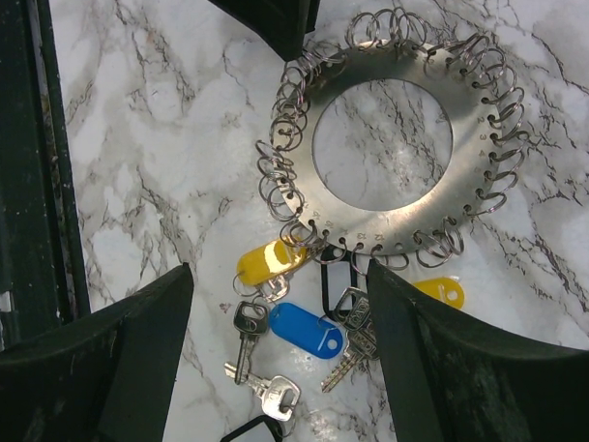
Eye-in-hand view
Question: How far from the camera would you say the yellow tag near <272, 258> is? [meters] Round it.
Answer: Estimated at 0.25 m.

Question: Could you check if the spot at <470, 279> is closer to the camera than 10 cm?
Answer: no

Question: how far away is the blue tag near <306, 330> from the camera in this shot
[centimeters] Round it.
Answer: About 23 cm from the camera.

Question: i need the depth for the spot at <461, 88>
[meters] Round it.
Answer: Roughly 0.23 m.

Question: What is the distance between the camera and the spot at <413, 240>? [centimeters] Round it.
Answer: It's roughly 23 cm from the lens.

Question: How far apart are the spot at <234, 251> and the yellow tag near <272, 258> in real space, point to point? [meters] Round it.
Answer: Somewhere around 0.03 m.

